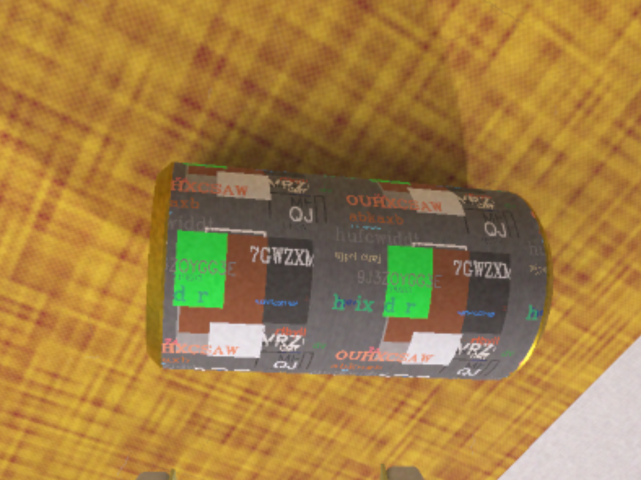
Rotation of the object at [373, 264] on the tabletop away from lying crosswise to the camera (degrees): 9 deg
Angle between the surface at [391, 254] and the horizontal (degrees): 41 deg
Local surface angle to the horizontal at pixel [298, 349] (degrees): 14 deg
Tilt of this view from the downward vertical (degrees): 28 deg
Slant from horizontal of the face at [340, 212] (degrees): 63 deg
